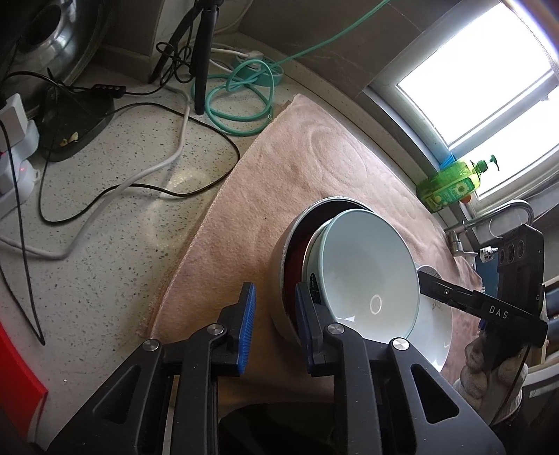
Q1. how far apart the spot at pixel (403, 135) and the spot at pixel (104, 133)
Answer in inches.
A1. roughly 25.4 in

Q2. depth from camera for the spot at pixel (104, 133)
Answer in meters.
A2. 0.191 m.

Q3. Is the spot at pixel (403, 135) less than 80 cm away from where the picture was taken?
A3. Yes

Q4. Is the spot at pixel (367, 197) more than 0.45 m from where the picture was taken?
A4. No

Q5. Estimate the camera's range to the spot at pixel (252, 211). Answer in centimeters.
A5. That's 21.6 cm.

